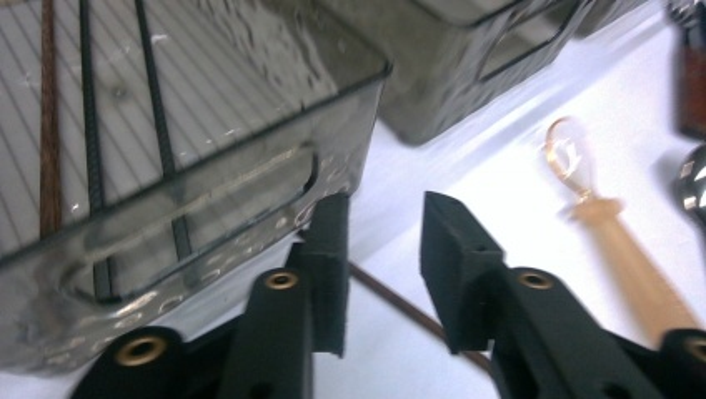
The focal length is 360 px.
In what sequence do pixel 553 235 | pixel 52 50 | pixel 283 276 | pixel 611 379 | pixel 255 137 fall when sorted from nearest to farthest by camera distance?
pixel 611 379
pixel 283 276
pixel 255 137
pixel 553 235
pixel 52 50

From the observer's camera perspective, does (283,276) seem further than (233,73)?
No

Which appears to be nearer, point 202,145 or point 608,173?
point 202,145

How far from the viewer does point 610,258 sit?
18.2 centimetres

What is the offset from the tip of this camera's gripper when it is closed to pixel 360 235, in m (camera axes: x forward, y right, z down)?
(0.064, -0.006, 0.010)

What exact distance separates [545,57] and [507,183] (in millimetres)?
103

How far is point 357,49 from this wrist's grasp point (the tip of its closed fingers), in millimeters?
69

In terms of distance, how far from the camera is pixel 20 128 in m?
0.185

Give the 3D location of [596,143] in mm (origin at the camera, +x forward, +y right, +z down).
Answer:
(226, 154, -35)

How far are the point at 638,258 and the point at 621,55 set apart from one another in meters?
0.188

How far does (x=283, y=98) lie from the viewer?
0.211 meters

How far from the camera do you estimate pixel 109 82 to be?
0.205m

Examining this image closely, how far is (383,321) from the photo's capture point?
0.158 metres

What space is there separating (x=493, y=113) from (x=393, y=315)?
14.4 cm

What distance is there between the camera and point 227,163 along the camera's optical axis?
0.103 metres

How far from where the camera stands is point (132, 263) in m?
0.156

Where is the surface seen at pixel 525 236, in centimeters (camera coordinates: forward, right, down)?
(18.7, 8.9, 1.9)

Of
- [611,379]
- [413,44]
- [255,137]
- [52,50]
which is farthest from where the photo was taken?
[52,50]

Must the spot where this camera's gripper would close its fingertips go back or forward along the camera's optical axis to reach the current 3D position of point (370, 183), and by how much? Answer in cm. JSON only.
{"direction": "forward", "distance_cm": 7.9}

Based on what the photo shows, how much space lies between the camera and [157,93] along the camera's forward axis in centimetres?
20.2

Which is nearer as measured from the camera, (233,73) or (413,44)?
(413,44)

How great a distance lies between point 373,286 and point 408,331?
0.024 meters

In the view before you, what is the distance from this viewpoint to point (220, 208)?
0.173 m

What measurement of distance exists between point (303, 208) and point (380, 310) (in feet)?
0.185

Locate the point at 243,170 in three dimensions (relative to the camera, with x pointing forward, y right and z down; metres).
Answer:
(0.111, -0.033, -0.009)

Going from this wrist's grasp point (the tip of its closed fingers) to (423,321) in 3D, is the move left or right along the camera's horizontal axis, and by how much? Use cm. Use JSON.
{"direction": "right", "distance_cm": 2.2}

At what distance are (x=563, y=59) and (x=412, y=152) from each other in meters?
0.156
